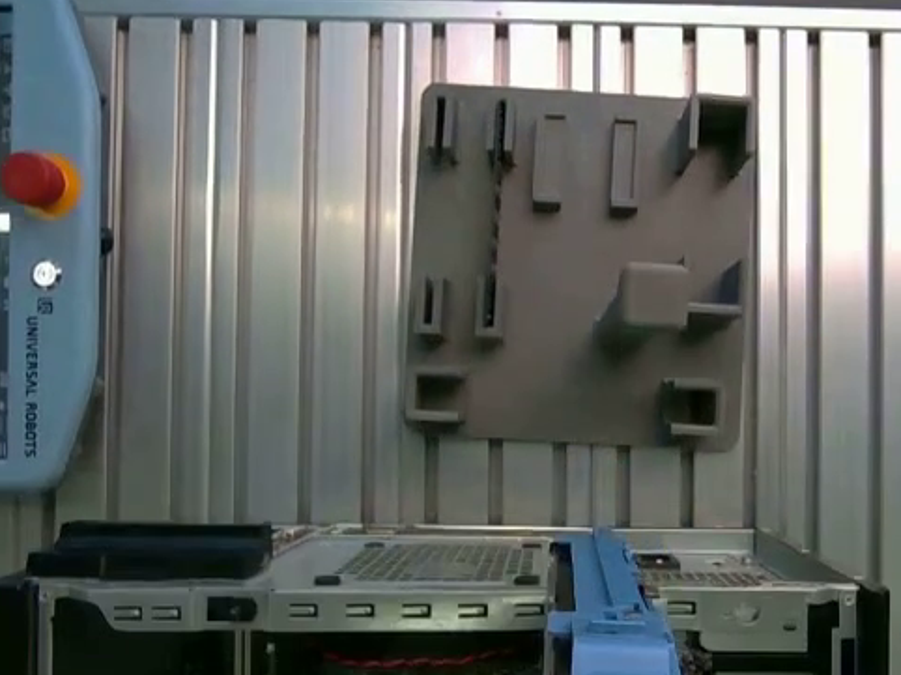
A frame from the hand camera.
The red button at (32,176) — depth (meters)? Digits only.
0.393
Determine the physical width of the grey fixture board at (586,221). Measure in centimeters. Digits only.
20.2
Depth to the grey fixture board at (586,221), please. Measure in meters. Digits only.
0.452
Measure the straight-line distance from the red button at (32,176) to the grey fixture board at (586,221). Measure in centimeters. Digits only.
30.5
